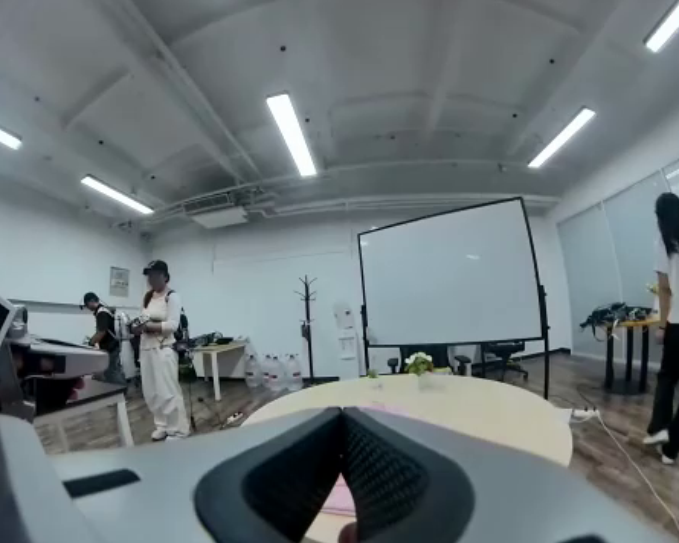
Prompt: what is distance of the surface at 135,266 to the camera
[A] 3.95 m
[B] 7.05 m
[C] 2.21 m
[D] 1.24 m
Response: [A]

Prompt: How long would a straight line from the surface at 289,102 to the table at pixel 489,408 be?
[A] 2.35 m
[B] 1.45 m
Response: [A]

Prompt: Say the depth of the table at pixel 489,408.
[A] 0.87 m
[B] 1.35 m
[C] 2.11 m
[D] 0.56 m
Response: [D]

